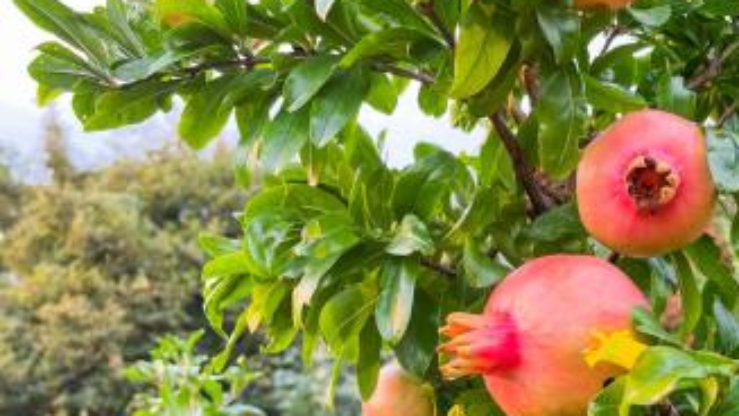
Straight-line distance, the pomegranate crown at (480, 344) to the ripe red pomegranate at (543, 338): 31 millimeters.
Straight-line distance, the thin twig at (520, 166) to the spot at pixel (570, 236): 54 millimeters.
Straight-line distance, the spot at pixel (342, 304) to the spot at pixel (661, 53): 242 millimeters.
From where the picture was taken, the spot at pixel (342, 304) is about 771 millimeters away.
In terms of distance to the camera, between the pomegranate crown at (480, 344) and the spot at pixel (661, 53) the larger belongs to the spot at pixel (661, 53).
